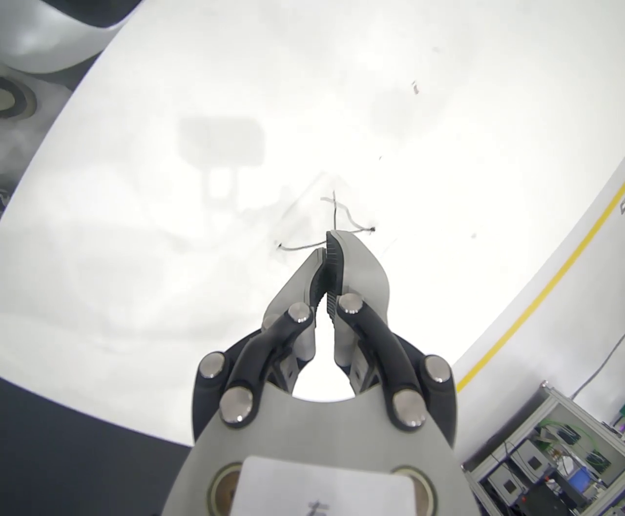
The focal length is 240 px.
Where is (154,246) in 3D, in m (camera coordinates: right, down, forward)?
(-0.156, 0.002, 0.214)

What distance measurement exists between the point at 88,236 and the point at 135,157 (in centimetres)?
8.6

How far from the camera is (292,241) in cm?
25.1

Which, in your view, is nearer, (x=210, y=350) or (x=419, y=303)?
(x=210, y=350)

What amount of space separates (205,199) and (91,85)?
0.407 feet

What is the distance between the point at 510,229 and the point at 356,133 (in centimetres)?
28.7

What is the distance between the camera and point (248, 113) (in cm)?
20.2

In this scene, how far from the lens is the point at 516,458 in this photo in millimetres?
1955

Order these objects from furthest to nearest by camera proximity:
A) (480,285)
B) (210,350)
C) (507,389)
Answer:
(507,389) > (480,285) > (210,350)

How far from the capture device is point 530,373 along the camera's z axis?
2.061m

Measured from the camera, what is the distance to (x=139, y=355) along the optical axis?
244 millimetres

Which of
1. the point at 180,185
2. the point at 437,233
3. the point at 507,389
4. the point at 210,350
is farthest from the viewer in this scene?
the point at 507,389

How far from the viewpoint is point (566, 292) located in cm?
179.9

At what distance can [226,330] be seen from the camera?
264mm

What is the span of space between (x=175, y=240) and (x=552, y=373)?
142.39 inches

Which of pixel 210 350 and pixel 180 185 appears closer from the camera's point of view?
pixel 180 185

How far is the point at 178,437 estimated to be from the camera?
0.292 m

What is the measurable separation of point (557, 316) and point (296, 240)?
8.981 feet

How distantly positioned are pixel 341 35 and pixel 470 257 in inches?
12.53

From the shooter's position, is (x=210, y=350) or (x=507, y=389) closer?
(x=210, y=350)

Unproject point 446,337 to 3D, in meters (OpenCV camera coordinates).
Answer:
(0.213, 0.154, 0.376)

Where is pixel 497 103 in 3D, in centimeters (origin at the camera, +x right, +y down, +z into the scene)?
(21.8, -17.0, 26.7)

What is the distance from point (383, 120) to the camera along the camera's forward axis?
9.30 inches
